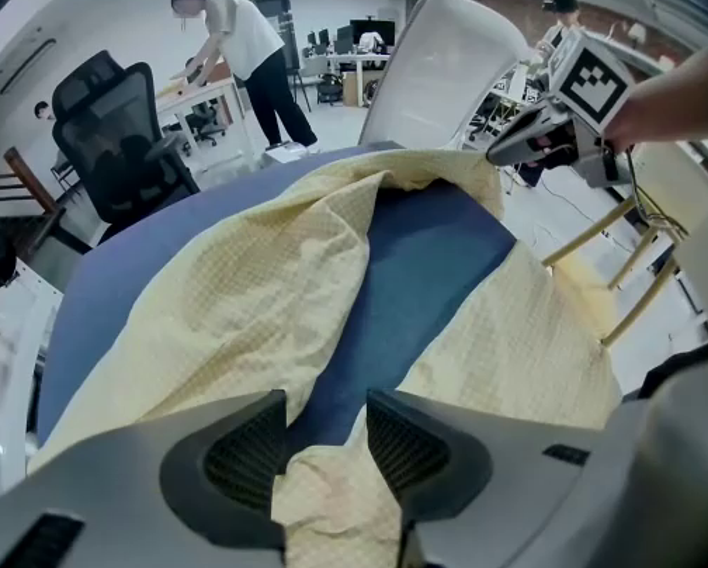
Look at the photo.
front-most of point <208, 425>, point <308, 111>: Point <208, 425>
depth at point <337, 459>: 93 mm
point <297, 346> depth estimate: 136 mm
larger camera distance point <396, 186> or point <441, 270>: Point <396, 186>
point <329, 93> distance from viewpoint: 2636 mm
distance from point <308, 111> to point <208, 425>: 3621 mm
